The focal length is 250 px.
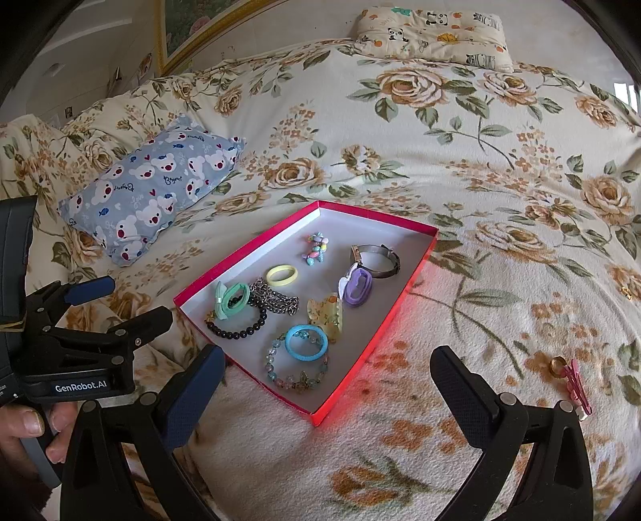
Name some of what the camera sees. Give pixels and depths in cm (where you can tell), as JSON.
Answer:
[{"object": "gold ring", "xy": [557, 365]}, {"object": "watch", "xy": [376, 258], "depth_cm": 30.7}, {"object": "red box", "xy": [372, 341], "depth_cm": 18.4}, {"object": "yellow hair tie", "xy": [281, 275]}, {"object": "panda-print pillow", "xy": [433, 34]}, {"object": "black bead bracelet", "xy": [236, 325]}]

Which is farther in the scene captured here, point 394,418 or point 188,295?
point 188,295

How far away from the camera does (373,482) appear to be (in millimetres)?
109

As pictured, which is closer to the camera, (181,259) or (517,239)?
(517,239)

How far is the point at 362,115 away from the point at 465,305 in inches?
19.69

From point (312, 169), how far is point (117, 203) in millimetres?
499

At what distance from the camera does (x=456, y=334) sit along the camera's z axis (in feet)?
0.65

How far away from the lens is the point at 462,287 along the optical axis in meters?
0.25

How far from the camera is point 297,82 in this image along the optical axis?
0.52 meters

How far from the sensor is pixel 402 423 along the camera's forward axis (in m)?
0.14

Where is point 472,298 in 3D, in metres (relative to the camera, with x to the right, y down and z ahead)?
(0.158, 0.025, 0.231)

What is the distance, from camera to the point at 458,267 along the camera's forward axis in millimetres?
277

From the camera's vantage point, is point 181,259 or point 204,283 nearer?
point 204,283

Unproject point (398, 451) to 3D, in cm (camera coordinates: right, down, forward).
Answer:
(4.7, 11.3, 12.4)

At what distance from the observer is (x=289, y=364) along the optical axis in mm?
199

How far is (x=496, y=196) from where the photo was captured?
0.39 meters

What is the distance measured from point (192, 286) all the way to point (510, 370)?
1.123 feet

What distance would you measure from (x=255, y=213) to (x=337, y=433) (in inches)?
17.50
